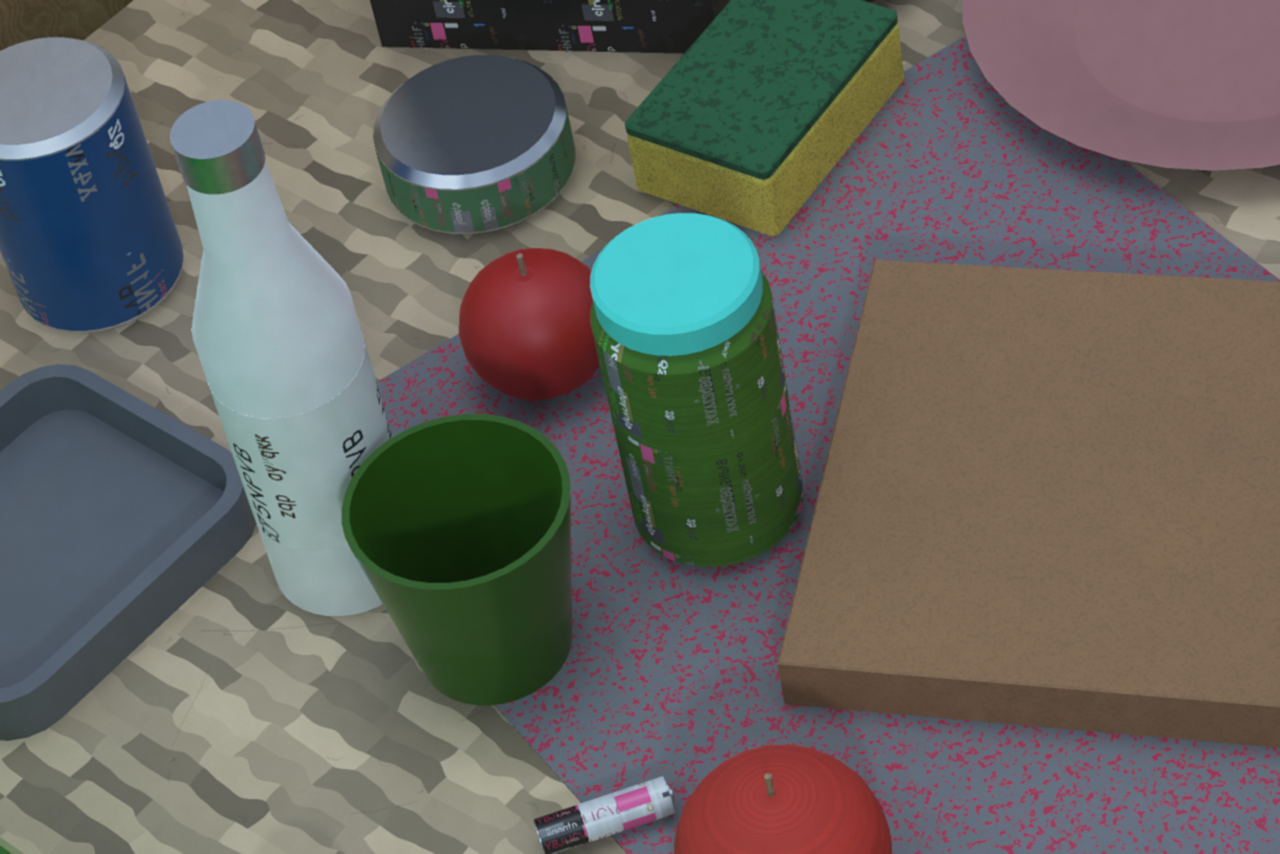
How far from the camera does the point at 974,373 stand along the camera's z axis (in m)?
1.306

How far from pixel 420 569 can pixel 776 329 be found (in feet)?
0.551

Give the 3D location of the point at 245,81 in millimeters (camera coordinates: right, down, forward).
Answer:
(-181, -159, 1531)

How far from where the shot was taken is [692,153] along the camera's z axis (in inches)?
55.09

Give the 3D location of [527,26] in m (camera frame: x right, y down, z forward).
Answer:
(-0.051, -0.181, 1.505)

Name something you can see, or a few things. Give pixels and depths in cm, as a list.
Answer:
- bottle [279, 360]: 120.0 cm
- jar [696, 389]: 121.2 cm

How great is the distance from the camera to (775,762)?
114.0 cm

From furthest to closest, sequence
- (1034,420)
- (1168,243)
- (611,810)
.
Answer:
(1168,243) > (1034,420) > (611,810)

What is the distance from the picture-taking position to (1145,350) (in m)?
1.302

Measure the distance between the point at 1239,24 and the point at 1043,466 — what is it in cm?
28.8

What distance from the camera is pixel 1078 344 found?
1309mm

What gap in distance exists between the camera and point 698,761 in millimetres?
1230

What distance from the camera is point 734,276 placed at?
1.206m

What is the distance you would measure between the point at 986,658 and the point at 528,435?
0.617ft

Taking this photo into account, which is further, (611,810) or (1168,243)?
(1168,243)

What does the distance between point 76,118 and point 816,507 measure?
0.347 m

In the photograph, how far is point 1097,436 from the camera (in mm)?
1275

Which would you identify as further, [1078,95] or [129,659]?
[1078,95]
